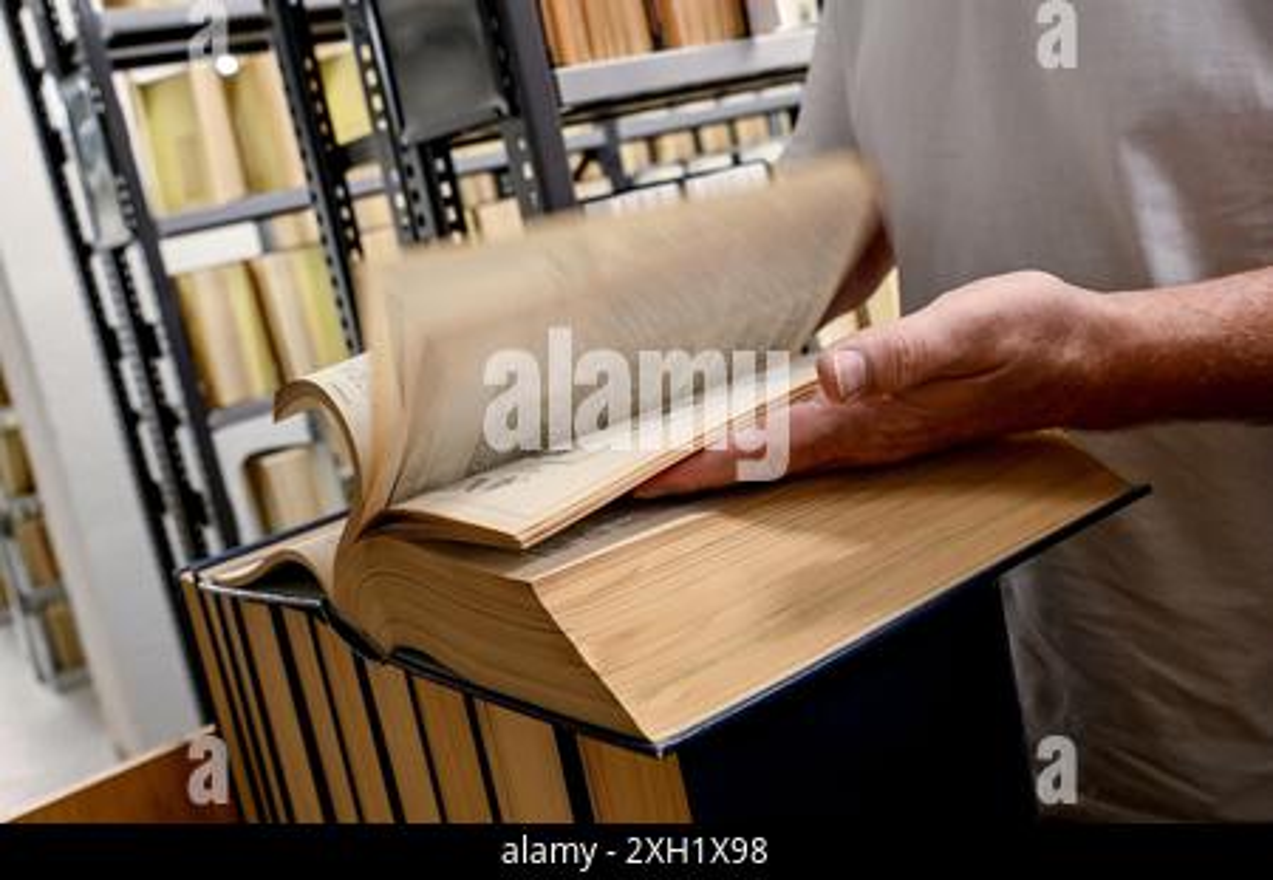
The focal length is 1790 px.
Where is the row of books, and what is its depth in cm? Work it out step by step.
Position in the image: (394, 739)
Edges: (213, 683), (683, 819)
Size in pixels = √((683 − 213)² + (819 − 683)²) = 489 px
Physical size ≈ 20.0 cm
Distance from the camera = focal length × physical size / size in pixels = 1790 × 20.0 / 489 = 73.2 cm
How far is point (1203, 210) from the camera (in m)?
0.79
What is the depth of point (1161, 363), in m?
0.69
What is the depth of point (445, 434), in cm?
65.2
